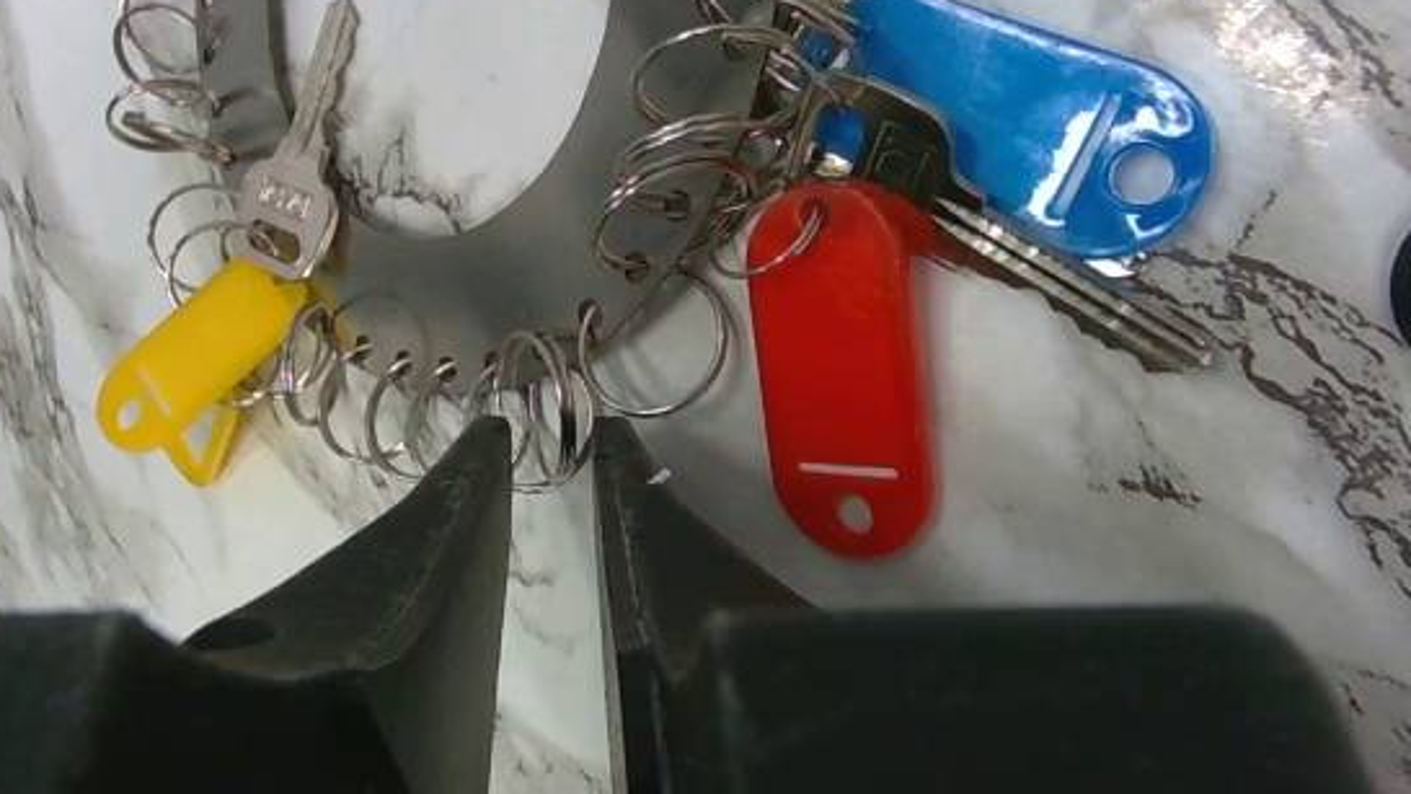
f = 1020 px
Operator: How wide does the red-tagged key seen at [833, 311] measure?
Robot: 0.8 inches
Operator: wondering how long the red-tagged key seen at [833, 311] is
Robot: 1.9 inches
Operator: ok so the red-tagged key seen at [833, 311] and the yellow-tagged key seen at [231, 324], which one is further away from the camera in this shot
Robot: the yellow-tagged key
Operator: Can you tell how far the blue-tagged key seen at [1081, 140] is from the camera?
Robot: 4.4 inches
